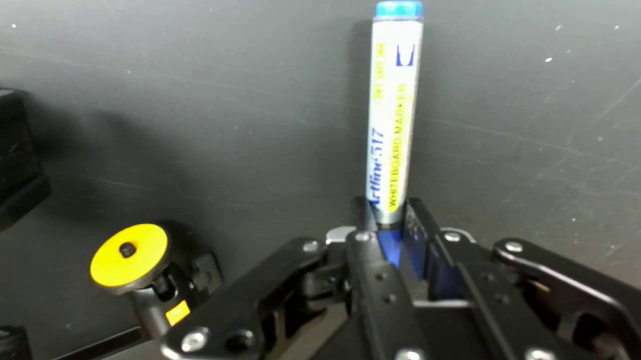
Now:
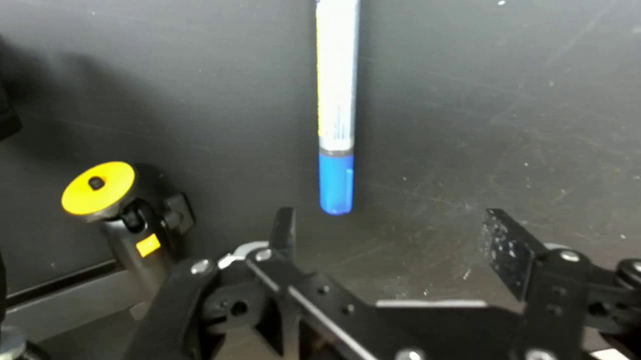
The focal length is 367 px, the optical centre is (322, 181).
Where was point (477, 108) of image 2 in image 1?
[523, 164]
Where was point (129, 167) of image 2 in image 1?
[161, 230]
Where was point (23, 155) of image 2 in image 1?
[45, 213]
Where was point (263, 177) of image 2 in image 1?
[296, 234]
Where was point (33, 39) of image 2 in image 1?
[65, 98]
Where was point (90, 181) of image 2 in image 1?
[121, 247]
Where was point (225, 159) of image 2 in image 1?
[257, 216]
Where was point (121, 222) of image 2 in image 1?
[150, 289]
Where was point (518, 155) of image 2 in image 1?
[565, 210]
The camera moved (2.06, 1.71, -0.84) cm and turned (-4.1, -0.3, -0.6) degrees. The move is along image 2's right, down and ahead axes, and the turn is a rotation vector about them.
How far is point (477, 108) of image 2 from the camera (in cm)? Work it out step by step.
Match in image 1: (523, 164)
Lens distortion: small
With the camera's turn undone = (523, 164) rotated by (4.1, 0.3, 0.6) degrees = (527, 140)
Disparity in x = 527 - 477 = 50 px
Pixels from centre = 527 - 322 = 205 px
Depth = (focal length * move right - pixels from centre * move ahead) / disparity = (367 * 2.06 - 205 * (-0.84)) / 50 = (756.02 - (-172.2)) / 50 = 928.22 / 50 = 18.6 cm
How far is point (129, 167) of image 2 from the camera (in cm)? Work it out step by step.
Match in image 1: (161, 230)
Lens distortion: small
With the camera's turn undone = (161, 230) rotated by (4.1, 0.3, 0.6) degrees = (164, 202)
Disparity in x = 164 - 129 = 35 px
Pixels from centre = 164 - 322 = -158 px
Depth = (focal length * move right - pixels from centre * move ahead) / disparity = (367 * 2.06 - (-158) * (-0.84)) / 35 = (756.02 - 132.72) / 35 = 623.3 / 35 = 17.8 cm
